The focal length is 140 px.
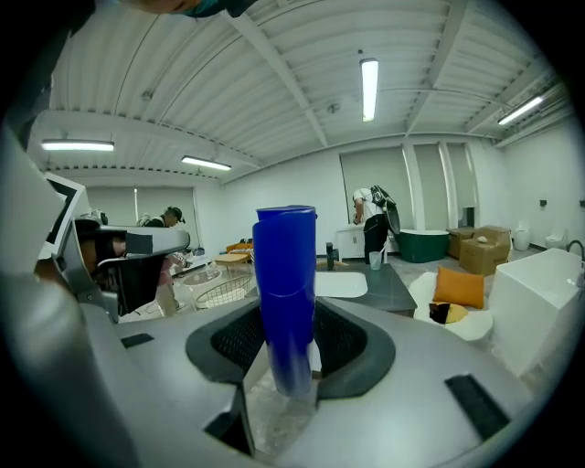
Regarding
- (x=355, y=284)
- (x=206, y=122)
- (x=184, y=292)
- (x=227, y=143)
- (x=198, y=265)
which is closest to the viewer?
(x=355, y=284)

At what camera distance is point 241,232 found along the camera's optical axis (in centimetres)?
461.6

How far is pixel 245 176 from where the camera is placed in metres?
4.262

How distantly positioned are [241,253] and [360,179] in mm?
3566

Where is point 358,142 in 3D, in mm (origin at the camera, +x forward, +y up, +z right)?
(2772, 2154, 1592)

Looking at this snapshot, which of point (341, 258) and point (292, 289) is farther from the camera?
point (341, 258)

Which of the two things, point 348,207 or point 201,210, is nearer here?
point 348,207

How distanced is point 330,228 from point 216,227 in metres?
3.827

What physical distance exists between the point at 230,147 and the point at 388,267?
349.4 centimetres

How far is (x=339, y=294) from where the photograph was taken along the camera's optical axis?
610mm

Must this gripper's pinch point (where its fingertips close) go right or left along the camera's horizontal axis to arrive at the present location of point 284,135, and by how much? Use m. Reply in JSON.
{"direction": "left", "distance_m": 0.153}

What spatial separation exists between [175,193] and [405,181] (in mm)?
6248

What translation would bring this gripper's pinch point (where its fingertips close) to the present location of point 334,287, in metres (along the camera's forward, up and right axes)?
(0.586, -0.245, 0.231)

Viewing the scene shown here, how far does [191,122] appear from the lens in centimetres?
155.5

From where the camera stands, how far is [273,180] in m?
3.855

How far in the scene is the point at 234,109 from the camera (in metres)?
1.591

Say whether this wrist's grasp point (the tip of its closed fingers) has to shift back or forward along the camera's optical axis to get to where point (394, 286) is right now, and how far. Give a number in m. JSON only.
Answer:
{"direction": "forward", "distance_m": 0.451}

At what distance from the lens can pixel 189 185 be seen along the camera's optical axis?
144.16 inches

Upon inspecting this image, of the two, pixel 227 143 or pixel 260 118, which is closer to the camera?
pixel 260 118

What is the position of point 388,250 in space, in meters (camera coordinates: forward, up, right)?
(2.755, -0.431, 2.177)

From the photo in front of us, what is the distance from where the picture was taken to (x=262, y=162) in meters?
3.684

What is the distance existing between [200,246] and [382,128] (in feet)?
19.757

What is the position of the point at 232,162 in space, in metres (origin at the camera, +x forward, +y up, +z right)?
(3.511, 1.992, -1.699)

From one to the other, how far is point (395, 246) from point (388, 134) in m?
2.492

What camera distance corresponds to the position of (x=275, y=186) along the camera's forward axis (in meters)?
3.858

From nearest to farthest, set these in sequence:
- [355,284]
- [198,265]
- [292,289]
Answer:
[292,289] < [355,284] < [198,265]

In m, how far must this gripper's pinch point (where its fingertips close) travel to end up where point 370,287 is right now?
0.678
